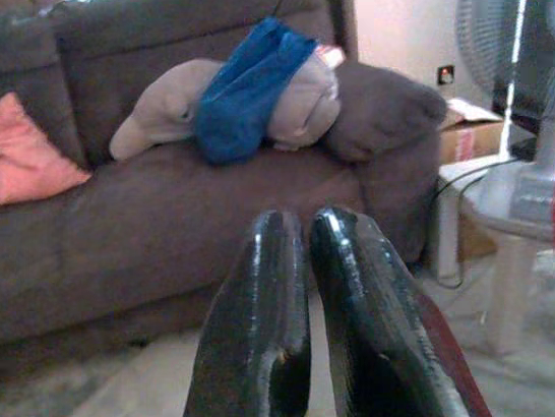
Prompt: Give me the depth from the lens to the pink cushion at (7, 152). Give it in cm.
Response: 104 centimetres

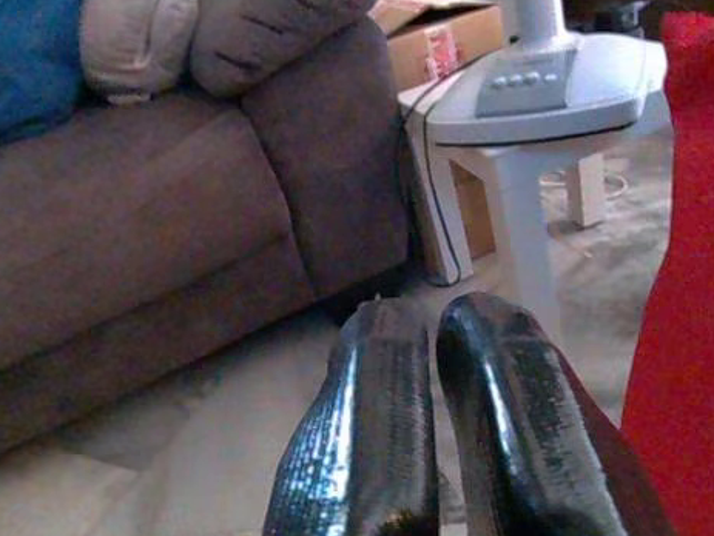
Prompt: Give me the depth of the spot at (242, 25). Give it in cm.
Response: 80 centimetres

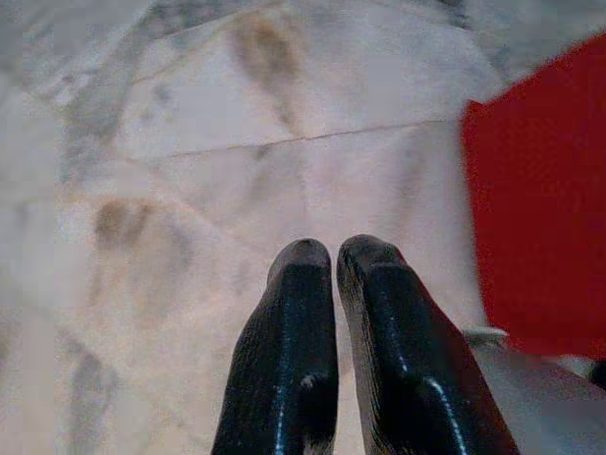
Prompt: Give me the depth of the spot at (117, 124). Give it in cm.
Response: 78 centimetres

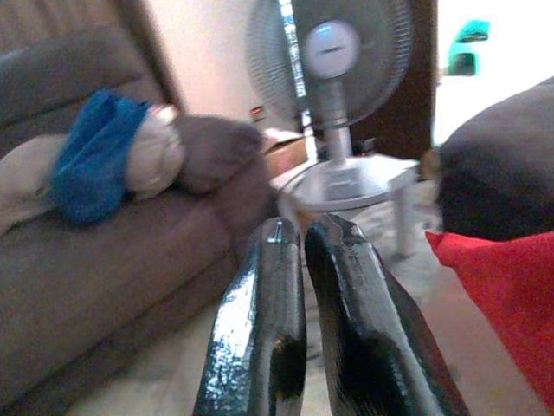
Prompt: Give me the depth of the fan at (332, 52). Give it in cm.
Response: 71 centimetres

